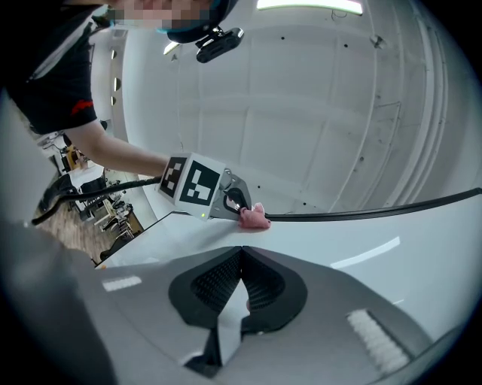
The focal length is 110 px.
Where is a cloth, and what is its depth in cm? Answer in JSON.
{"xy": [255, 219], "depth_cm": 24.6}
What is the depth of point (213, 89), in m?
2.03
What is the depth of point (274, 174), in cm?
229.6
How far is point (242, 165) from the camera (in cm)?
259.2
